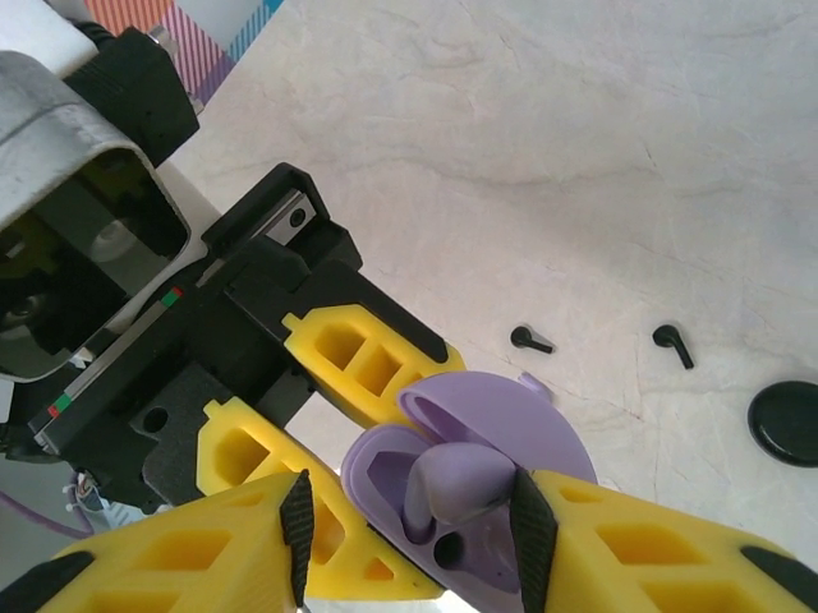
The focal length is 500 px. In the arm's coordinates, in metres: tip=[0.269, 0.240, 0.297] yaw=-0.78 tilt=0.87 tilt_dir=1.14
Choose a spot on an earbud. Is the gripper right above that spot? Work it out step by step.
Earbud: at (460, 479)
Spot straight below the gripper: (415, 497)
Gap right in the picture ~ 0.010 m
Gap up in the picture ~ 0.003 m
Picture right, in the arm's axes = (cos(yaw), sin(yaw)) = (cos(-0.78), sin(-0.78)) = (0.711, -0.703)
Picture up, in the arm's axes = (-sin(yaw), cos(yaw)) = (0.703, 0.711)
Move = gap right * picture right + gap up * picture up = 0.010 * (0.711, -0.703) + 0.003 * (0.703, 0.711) = (0.009, -0.005) m
Goal = tip + move = (0.269, 0.240) + (0.009, -0.005) = (0.278, 0.235) m
Distance to move = sqrt(0.009**2 + (-0.005)**2) = 0.010 m
Lined up (within 0.02 m)? 0.010 < 0.02, so yes
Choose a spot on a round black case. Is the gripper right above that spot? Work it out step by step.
Round black case: at (786, 422)
Spot straight below the gripper: (415, 497)
Gap right in the picture ~ 0.125 m
Gap up in the picture ~ 0.035 m
Picture right, in the arm's axes = (cos(yaw), sin(yaw)) = (cos(-0.78), sin(-0.78)) = (0.711, -0.703)
Picture up, in the arm's axes = (-sin(yaw), cos(yaw)) = (0.703, 0.711)
Move = gap right * picture right + gap up * picture up = 0.125 * (0.711, -0.703) + 0.035 * (0.703, 0.711) = (0.113, -0.063) m
Goal = tip + move = (0.269, 0.240) + (0.113, -0.063) = (0.382, 0.177) m
Distance to move = sqrt(0.113**2 + (-0.063)**2) = 0.129 m
Lined up (within 0.02 m)? 0.129 >= 0.02, so no
